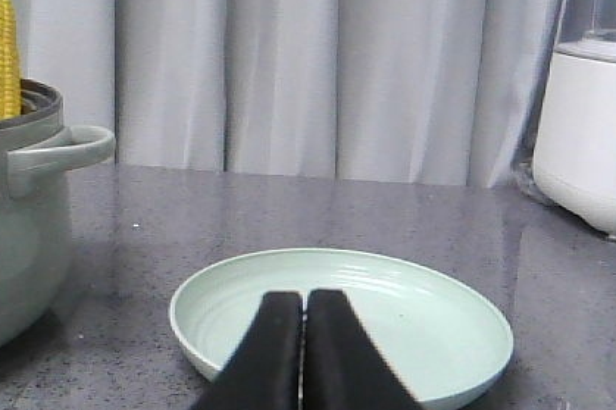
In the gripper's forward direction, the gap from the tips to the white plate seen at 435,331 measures 27.6 cm.
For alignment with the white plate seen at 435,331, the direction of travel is right.
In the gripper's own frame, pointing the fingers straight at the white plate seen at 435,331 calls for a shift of 8.2 cm right and 18.6 cm down.
